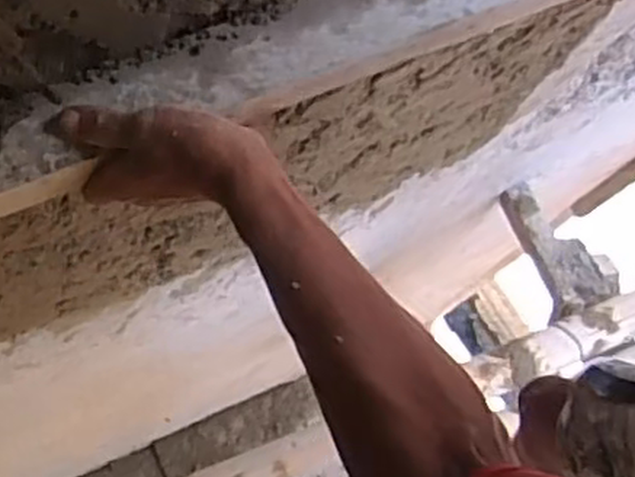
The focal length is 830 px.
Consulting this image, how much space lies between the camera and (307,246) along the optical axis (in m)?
0.478

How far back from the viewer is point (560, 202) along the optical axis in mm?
2215

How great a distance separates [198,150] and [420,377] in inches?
7.04

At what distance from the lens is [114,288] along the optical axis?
0.988 meters

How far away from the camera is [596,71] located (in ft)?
3.990

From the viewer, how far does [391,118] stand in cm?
90.9

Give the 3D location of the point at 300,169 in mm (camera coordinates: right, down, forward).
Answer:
(-22, -75, 925)

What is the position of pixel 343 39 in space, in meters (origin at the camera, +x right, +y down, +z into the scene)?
(0.015, -0.129, 0.561)

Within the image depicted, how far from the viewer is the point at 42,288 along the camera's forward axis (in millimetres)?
866

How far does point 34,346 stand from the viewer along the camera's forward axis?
1.087 metres

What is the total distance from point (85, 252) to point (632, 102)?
958 mm

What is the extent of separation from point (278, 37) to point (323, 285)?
180 millimetres

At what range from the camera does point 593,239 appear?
2601 millimetres

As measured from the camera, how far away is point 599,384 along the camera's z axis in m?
0.779

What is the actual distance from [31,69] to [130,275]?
0.512 meters

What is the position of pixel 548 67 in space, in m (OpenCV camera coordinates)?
(0.258, -0.193, 1.016)
